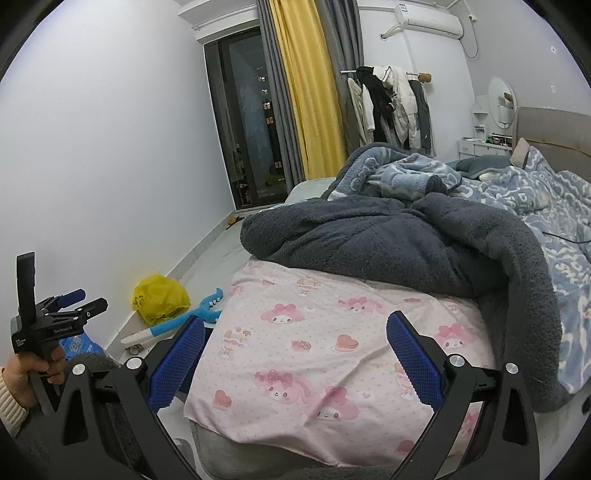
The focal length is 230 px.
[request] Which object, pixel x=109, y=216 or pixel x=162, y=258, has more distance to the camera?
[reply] Comparing how far pixel x=109, y=216 and pixel x=162, y=258 are from the camera, the farther is pixel x=162, y=258.
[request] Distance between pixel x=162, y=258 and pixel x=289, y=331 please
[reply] A string stretched from pixel x=162, y=258 to pixel x=289, y=331 would measure 53.4 inches.
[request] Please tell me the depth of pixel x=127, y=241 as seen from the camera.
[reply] Pixel x=127, y=241 lies at roughly 41.5 inches from the camera.
